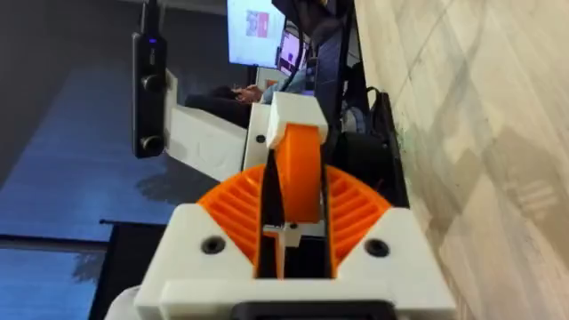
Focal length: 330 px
whats closer to the camera the spot at (x=421, y=188) or the spot at (x=92, y=100)
The spot at (x=421, y=188).

the depth at the spot at (x=0, y=282)?
1.99 m.

Find the distance between the spot at (x=123, y=206) and the camera.
2.21 m.

What's the length of the vector from the spot at (x=92, y=100) to the spot at (x=421, y=188)?
2.37 m.

Depth reading at the spot at (x=58, y=52)?
2.14 m.

From the camera, how far is the spot at (x=46, y=151)?
2.12 m.

Quick one: depth of the spot at (x=84, y=71)?
2.17 m.

Between the spot at (x=46, y=151) and the spot at (x=58, y=52), what's the distance?
0.66 m.

